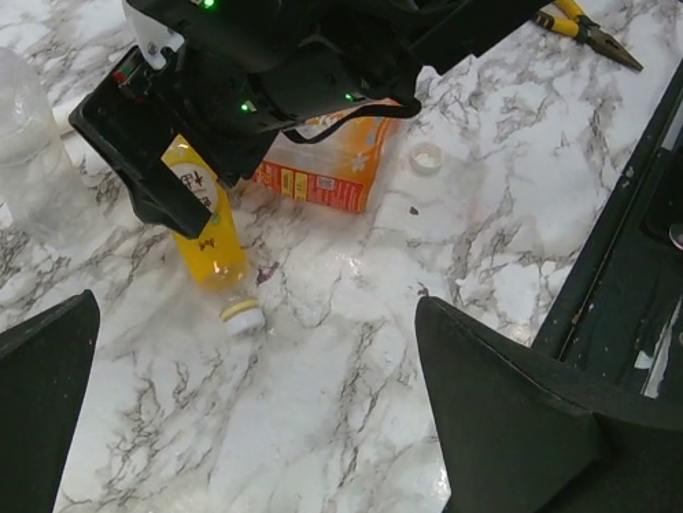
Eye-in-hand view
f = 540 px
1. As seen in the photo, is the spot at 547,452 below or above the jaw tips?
Below.
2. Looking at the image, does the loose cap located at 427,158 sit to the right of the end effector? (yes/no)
Yes.
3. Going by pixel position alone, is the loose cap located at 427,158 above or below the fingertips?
Above.
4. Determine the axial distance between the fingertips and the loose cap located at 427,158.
Roughly 30.9 cm.
